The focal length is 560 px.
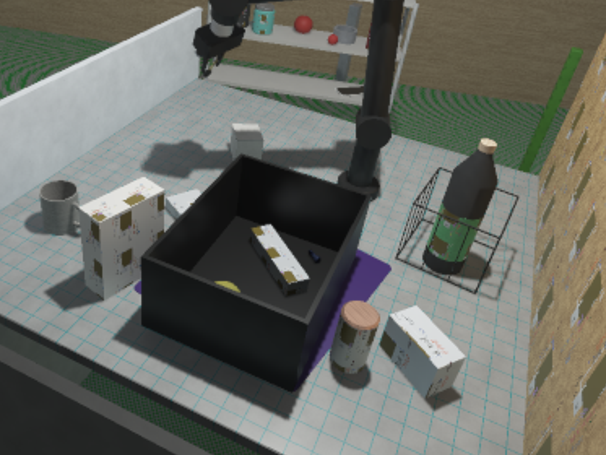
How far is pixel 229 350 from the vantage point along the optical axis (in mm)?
977

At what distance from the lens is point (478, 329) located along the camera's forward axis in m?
1.176

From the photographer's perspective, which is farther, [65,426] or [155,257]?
[155,257]

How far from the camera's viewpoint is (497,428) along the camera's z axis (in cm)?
100.0

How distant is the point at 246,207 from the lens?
1307mm

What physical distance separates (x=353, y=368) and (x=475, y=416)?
0.699 feet

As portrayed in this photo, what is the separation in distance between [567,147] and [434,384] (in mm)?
765

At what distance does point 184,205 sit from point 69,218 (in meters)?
0.259

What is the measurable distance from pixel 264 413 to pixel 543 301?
0.599 meters

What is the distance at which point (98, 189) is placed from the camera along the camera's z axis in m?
1.335

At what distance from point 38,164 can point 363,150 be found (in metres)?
0.786

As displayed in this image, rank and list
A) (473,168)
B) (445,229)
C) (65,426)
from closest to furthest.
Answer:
1. (65,426)
2. (473,168)
3. (445,229)

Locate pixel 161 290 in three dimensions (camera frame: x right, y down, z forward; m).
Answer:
(-0.242, 0.108, 0.957)

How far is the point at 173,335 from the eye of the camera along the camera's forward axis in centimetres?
101.4

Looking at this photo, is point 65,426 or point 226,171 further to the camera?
point 226,171

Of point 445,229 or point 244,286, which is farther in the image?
point 445,229

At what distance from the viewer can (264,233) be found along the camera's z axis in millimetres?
1240

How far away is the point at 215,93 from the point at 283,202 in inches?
29.31

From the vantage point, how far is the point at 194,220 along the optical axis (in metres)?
1.083

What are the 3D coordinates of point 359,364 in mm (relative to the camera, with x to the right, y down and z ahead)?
(97, 238, 1018)

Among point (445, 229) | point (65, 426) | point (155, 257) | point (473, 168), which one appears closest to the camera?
point (65, 426)

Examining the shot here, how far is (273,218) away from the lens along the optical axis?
4.257ft

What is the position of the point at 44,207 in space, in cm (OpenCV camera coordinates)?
(-54.5, -4.1, 114.3)
